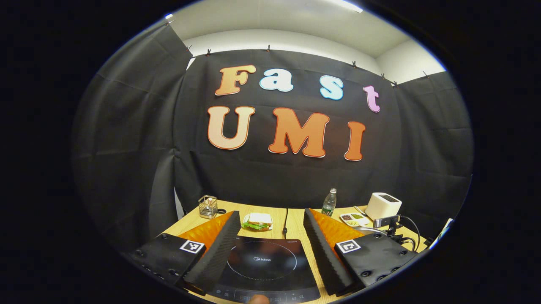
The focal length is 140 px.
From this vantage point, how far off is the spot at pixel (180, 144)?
80.5 cm.
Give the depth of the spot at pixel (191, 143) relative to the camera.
86.9 cm.
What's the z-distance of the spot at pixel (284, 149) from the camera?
84.7 cm.
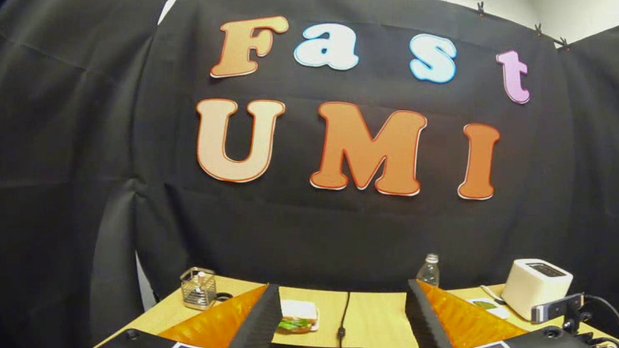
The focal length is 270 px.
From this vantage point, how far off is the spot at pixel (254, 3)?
90.3 cm.
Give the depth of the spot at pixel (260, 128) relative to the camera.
90.0 cm.
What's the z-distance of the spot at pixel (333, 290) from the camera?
89.0 cm.
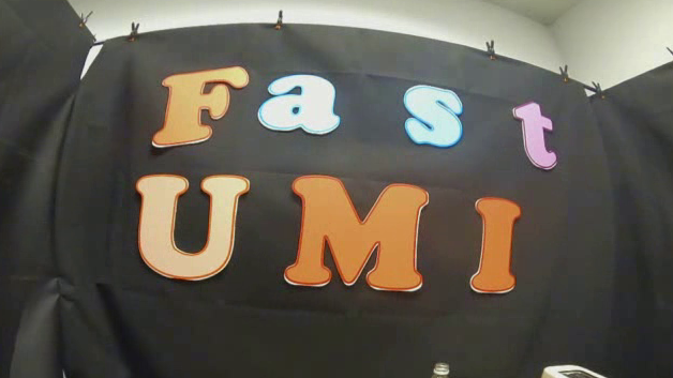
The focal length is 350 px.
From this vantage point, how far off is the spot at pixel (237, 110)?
96.7 cm.
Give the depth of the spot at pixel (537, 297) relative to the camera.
89.1 cm.
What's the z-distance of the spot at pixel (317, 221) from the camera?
89.7 cm.
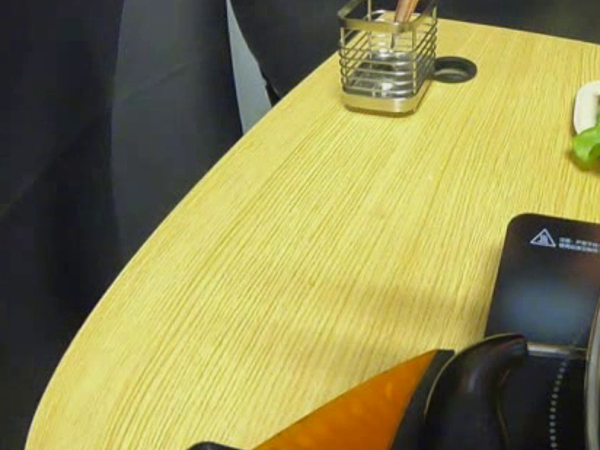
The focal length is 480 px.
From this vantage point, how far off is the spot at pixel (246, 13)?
85.2 cm.
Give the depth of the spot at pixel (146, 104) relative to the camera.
87.1 cm.
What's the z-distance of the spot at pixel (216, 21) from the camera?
84.9 cm.
